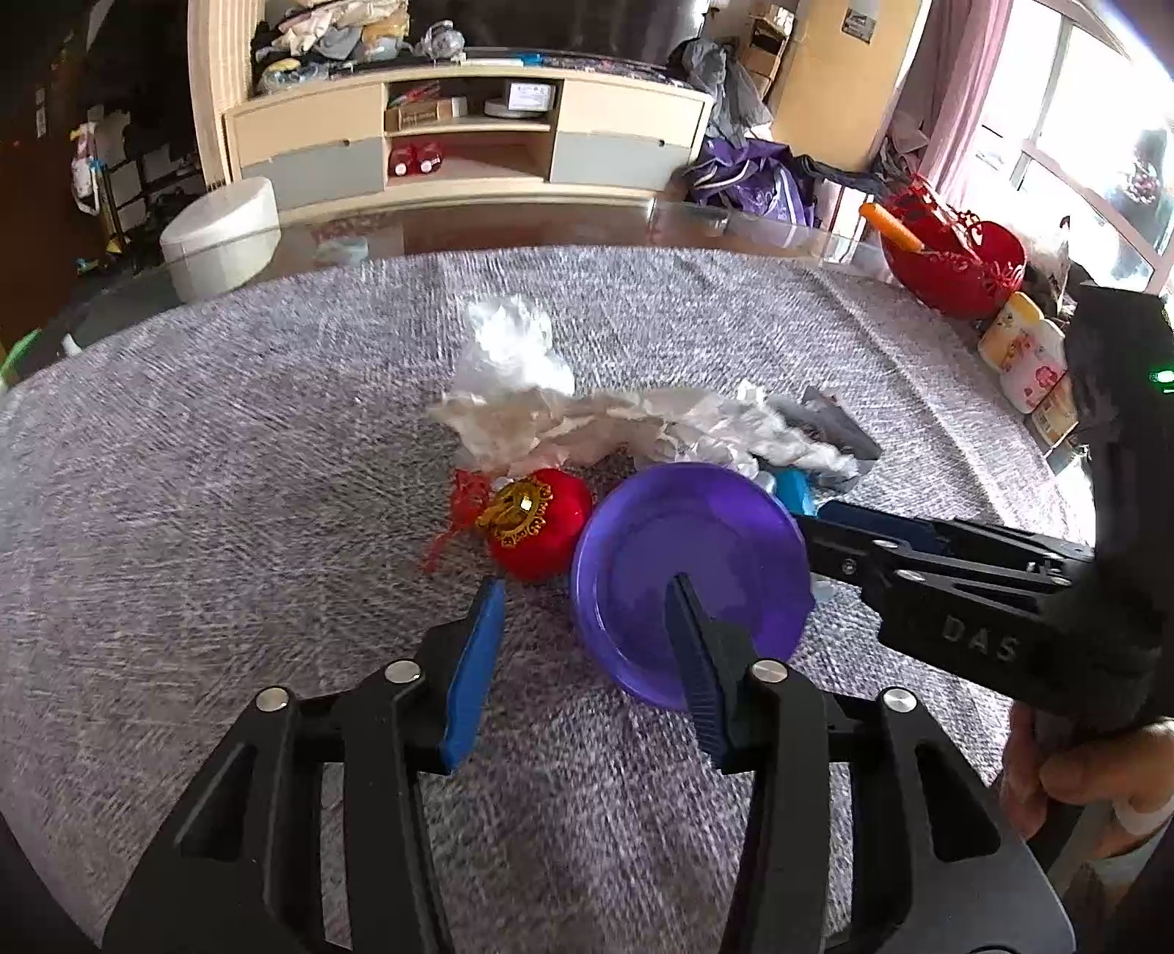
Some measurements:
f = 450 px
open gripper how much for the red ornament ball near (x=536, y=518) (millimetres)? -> 29 millimetres
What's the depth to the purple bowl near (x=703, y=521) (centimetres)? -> Its depth is about 14.0 centimetres.
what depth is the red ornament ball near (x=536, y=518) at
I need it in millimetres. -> About 132 millimetres.
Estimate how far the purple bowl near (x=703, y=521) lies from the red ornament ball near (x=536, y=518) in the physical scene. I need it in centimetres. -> I'd say 5.3 centimetres.
